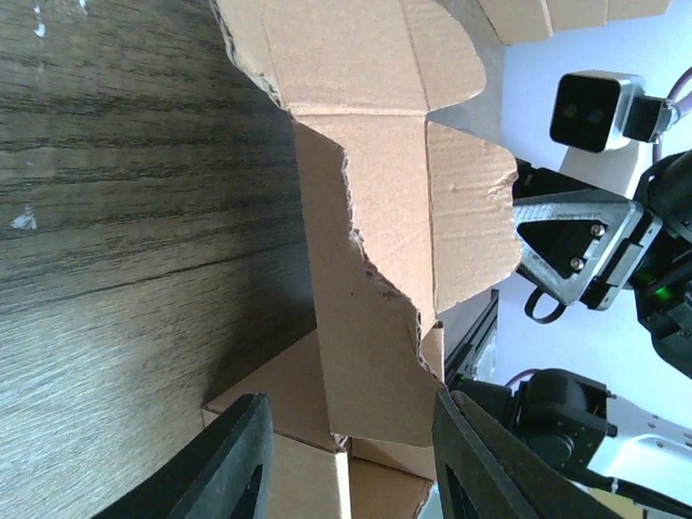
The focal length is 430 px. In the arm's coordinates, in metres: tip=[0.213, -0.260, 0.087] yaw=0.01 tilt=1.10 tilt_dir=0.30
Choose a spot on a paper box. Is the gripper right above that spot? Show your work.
Paper box: at (426, 208)
Where the gripper would land: (127, 354)
Gap right in the picture ≈ 0.109 m
Gap up in the picture ≈ 0.042 m
Picture right, in the arm's axes = (cos(yaw), sin(yaw)) = (cos(0.01), sin(0.01)) = (1.000, 0.010)
Picture up, in the arm's axes = (-sin(yaw), cos(yaw)) = (-0.010, 1.000)
Move = gap right × picture right + gap up × picture up = 0.109 × (1.000, 0.010) + 0.042 × (-0.010, 1.000) = (0.109, 0.043) m
Target = tip + move = (0.213, -0.260) + (0.109, 0.043) = (0.322, -0.217) m
Length of the move = √(0.109² + 0.043²) = 0.117 m
Lined up (within 0.02 m)? 0.117 ≥ 0.02, so no
